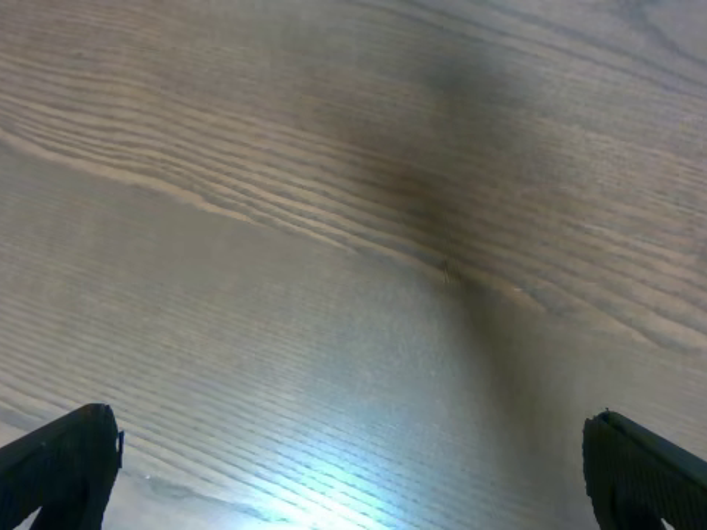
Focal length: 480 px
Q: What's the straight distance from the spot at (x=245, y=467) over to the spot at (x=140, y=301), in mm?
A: Roughly 142 millimeters.
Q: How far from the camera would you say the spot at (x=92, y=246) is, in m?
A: Close to 0.361 meters.
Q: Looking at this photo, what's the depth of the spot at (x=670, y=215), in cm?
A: About 34.3 centimeters from the camera.
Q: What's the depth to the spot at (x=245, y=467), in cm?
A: Approximately 32.6 centimeters.
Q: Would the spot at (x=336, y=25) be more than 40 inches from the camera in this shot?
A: No
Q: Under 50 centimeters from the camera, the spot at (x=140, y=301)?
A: Yes
